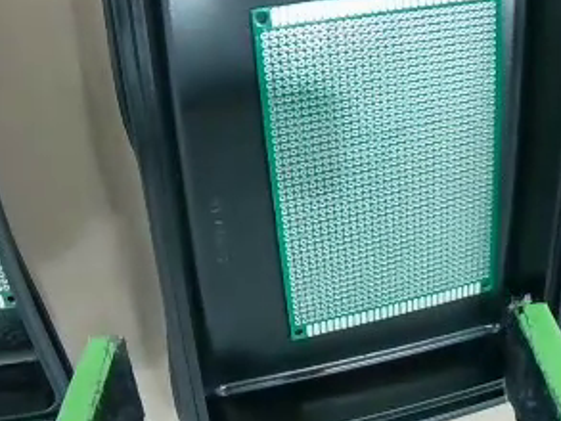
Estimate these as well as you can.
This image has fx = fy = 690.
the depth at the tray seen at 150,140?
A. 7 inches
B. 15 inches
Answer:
A
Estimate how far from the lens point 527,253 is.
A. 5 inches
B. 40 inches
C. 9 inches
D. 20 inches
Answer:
C
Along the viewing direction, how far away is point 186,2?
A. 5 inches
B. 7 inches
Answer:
B
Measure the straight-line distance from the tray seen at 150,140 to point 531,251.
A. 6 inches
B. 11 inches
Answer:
A
